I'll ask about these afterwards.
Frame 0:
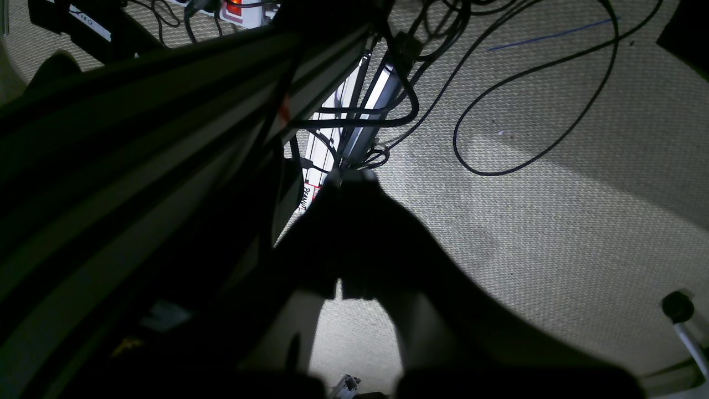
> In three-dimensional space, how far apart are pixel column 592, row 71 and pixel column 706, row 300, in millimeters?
678 millimeters
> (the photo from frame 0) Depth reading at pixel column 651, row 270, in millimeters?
714 millimeters
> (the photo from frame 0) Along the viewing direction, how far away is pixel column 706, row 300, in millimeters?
725 millimeters
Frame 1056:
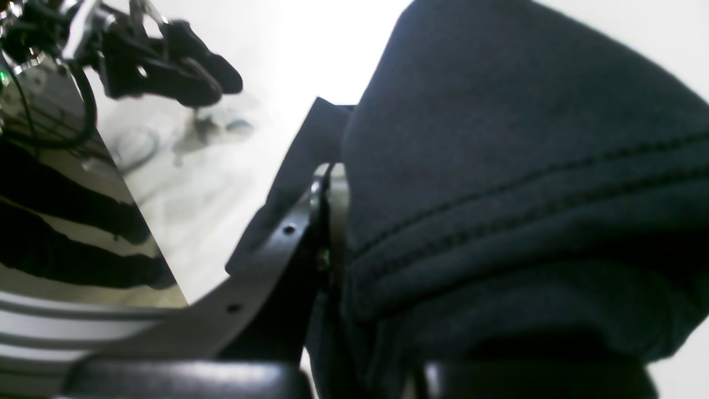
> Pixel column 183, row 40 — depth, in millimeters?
292 millimeters
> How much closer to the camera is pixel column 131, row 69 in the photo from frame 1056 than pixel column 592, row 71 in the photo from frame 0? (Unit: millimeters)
246 millimeters
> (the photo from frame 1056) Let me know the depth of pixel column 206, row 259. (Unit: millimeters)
305 millimeters
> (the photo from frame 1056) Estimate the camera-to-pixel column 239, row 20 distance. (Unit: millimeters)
405 millimeters
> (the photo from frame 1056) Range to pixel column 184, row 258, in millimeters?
313 millimeters
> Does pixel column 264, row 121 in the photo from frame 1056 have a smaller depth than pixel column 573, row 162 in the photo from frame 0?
yep
